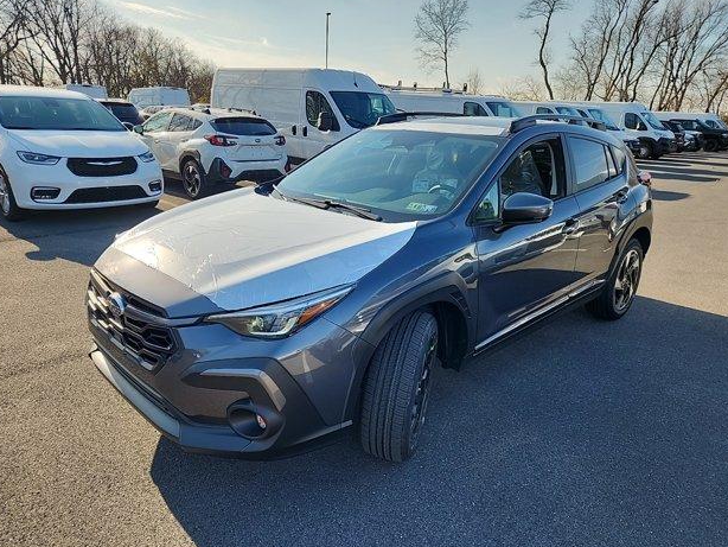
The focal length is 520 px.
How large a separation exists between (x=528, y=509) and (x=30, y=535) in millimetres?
2106

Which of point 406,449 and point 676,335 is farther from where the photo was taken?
point 676,335

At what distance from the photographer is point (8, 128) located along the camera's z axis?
268 inches

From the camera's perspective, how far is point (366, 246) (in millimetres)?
2385

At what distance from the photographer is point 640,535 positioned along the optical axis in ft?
7.32

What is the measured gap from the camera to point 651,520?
2319 millimetres

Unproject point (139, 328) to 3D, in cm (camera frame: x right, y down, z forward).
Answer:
(-95, 23, 218)

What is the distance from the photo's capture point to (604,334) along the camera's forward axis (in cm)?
429

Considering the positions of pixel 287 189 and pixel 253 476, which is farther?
pixel 287 189

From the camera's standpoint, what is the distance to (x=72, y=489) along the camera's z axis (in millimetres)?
2324

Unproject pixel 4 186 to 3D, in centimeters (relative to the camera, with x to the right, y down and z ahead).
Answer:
(-475, -114, 681)

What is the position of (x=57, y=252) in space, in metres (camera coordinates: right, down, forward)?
(-3.36, -0.23, 5.66)

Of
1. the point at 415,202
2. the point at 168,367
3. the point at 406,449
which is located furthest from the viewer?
the point at 415,202

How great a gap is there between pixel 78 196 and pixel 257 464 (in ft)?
18.1

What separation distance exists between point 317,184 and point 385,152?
0.52 m

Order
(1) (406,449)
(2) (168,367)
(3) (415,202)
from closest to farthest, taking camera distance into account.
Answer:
(2) (168,367), (1) (406,449), (3) (415,202)

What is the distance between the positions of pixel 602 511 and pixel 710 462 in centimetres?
85

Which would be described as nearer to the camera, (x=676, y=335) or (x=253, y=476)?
(x=253, y=476)

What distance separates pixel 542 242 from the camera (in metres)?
3.25

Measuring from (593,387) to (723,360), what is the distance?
131cm

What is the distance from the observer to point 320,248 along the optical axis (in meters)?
2.34

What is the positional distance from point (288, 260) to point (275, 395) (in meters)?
0.58

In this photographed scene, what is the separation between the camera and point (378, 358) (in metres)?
2.34
